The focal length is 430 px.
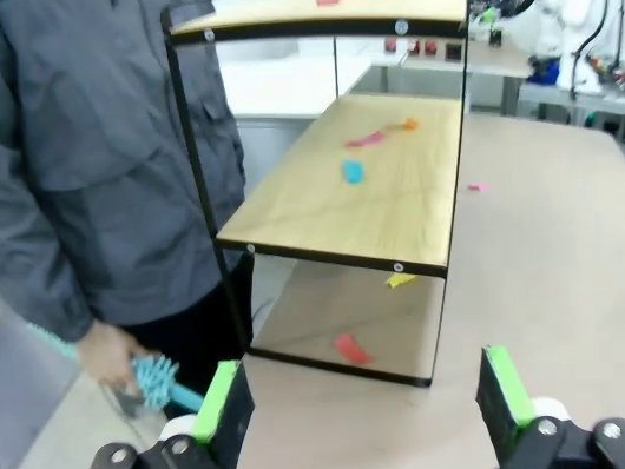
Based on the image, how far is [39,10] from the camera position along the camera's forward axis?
0.357 metres

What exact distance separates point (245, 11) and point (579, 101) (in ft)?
6.416

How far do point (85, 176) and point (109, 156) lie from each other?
0.037 m

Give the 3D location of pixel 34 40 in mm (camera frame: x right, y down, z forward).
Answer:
(-309, -212, 367)

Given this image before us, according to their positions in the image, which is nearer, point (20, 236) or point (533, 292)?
point (20, 236)

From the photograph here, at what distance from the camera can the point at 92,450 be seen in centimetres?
117.5

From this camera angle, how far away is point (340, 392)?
0.415 metres

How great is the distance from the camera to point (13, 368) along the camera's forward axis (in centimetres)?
147.1

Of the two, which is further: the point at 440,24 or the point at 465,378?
the point at 465,378

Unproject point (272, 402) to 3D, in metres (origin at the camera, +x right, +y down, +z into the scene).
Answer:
(-0.041, 0.171, 0.413)

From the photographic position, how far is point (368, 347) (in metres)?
0.461

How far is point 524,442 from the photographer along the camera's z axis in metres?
0.080

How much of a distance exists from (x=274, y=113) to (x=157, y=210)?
2.218 feet

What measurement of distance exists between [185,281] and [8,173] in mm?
293

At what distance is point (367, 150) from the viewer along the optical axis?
0.484 metres

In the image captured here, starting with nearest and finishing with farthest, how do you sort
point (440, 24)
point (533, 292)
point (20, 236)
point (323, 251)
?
point (440, 24) → point (323, 251) → point (20, 236) → point (533, 292)

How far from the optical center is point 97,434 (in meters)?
1.226

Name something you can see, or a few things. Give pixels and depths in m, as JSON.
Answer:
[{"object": "teal brush", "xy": [159, 381], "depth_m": 0.615}, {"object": "shelf", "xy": [354, 212], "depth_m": 0.382}]
